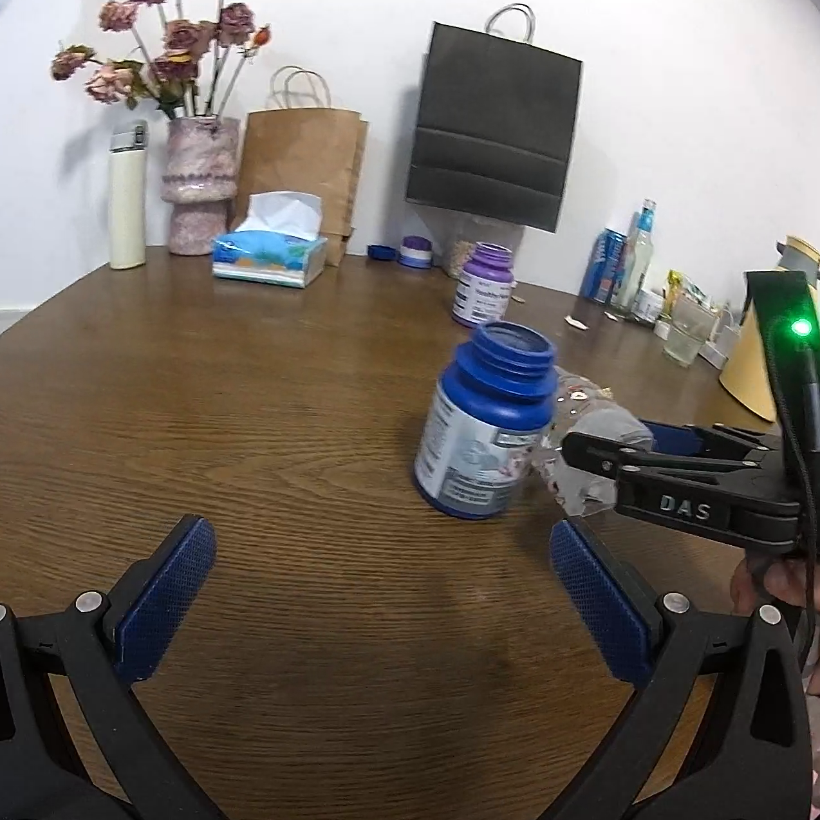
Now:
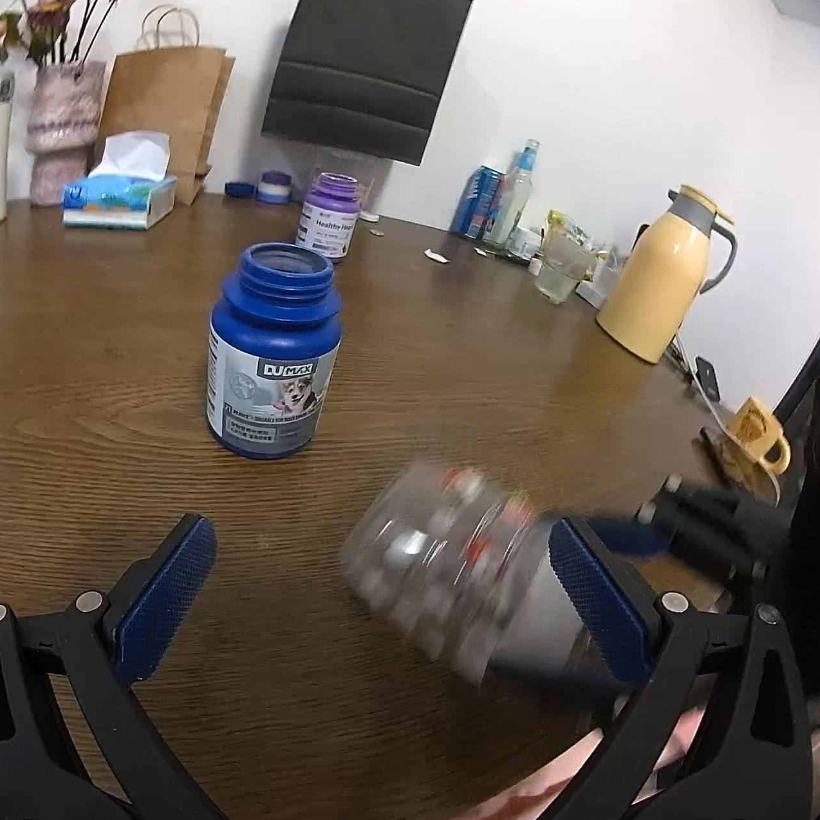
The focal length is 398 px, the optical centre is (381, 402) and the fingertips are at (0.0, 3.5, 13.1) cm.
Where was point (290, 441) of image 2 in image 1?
[500, 503]
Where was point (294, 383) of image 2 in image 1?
[520, 451]
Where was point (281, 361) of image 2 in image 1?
[514, 431]
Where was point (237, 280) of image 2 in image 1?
[470, 353]
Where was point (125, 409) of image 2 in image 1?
[329, 466]
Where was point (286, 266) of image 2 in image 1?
[513, 343]
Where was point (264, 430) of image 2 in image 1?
[482, 493]
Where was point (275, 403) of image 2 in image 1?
[500, 468]
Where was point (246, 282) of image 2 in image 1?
[483, 356]
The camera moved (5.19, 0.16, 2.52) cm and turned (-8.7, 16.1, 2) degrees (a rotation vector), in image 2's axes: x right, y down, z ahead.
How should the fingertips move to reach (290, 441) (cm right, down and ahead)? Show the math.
In image 1: (500, 503)
Lens distortion: too large to triangulate
Depth ≈ 19.7 cm
Right of the camera = (x - centre x) * depth / focal length = (290 - 381) * 19.7 / 398 = -4.5 cm
Down from the camera = (y - centre y) * depth / focal length = (441 - 402) * 19.7 / 398 = 1.9 cm
From the fingertips = (right, down, depth) - fingertips = (-4.5, 1.9, 19.7) - (0.0, 3.5, 13.1) = (-4.5, -1.6, 6.6) cm
If I closed now, would that point be between the fingertips? no
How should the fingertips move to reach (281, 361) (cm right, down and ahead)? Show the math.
In image 1: (514, 431)
Lens distortion: too large to triangulate
Depth ≈ 16.2 cm
Right of the camera = (x - centre x) * depth / focal length = (281 - 381) * 16.2 / 398 = -4.1 cm
Down from the camera = (y - centre y) * depth / focal length = (361 - 402) * 16.2 / 398 = -1.7 cm
From the fingertips = (right, down, depth) - fingertips = (-4.1, -1.7, 16.2) - (0.0, 3.5, 13.1) = (-4.1, -5.2, 3.1) cm
If I closed now, would that point be between the fingertips? no
